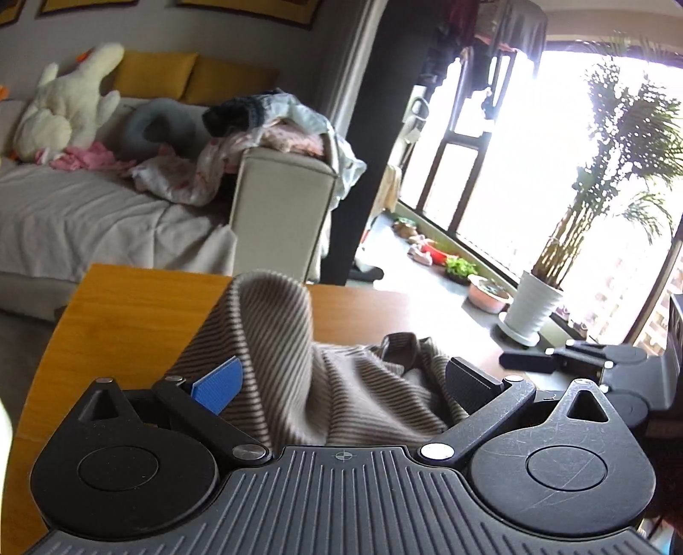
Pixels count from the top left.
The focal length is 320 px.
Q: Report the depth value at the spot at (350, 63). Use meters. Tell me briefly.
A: Close to 0.98 metres.
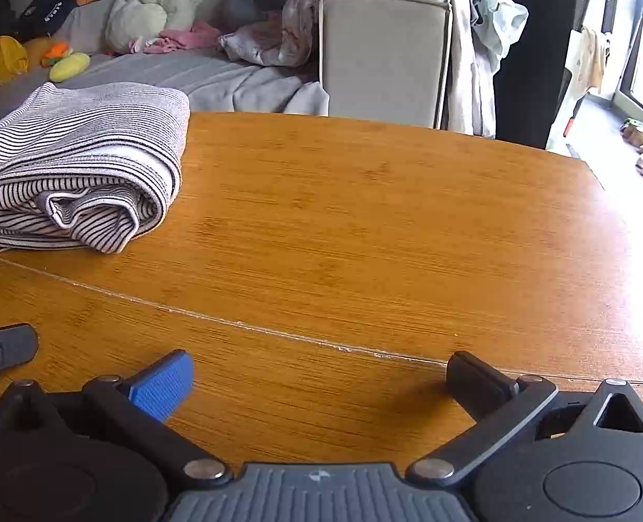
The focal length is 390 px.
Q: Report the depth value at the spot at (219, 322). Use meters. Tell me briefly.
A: Close to 0.18 metres.
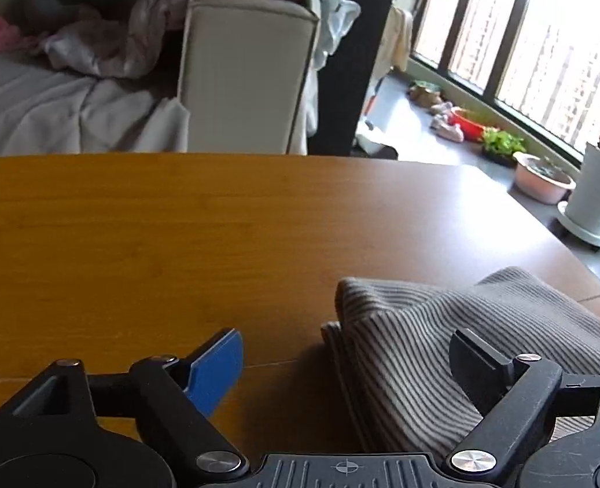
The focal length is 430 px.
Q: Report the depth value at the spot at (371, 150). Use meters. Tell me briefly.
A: Close to 1.84 metres.
